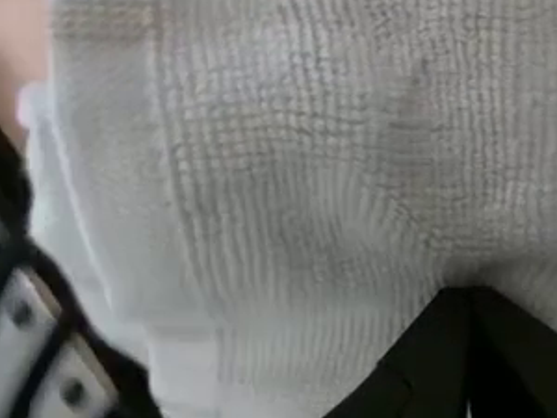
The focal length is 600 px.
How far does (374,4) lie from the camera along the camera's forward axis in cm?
10.3

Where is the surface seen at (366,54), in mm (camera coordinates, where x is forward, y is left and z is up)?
(105, -16, 27)

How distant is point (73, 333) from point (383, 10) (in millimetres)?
138

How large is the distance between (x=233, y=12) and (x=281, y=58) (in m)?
0.012

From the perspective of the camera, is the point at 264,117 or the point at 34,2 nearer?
the point at 264,117

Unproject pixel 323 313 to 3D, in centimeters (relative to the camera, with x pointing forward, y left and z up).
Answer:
(12.6, -1.0, -2.2)

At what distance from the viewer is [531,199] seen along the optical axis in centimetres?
10.5

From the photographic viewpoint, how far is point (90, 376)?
0.621 ft

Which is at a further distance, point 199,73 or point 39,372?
point 39,372

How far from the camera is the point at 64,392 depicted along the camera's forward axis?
0.639 feet

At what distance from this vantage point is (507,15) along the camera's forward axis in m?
0.099

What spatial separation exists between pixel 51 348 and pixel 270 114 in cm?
12.2

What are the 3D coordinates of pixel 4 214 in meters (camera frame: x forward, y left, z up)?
(0.217, 0.088, -0.002)

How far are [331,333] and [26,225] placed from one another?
4.95 inches

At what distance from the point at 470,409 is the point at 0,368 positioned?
0.550ft

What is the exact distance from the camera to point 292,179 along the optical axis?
0.116 m

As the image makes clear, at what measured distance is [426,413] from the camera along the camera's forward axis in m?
0.060

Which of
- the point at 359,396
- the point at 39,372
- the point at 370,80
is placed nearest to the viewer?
the point at 359,396

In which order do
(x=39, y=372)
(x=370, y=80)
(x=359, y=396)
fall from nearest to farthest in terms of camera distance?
1. (x=359, y=396)
2. (x=370, y=80)
3. (x=39, y=372)

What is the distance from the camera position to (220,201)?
0.121 meters

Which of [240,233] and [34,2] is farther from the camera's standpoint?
[34,2]

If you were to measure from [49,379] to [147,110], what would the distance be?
0.116 metres

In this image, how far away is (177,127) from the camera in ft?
0.381
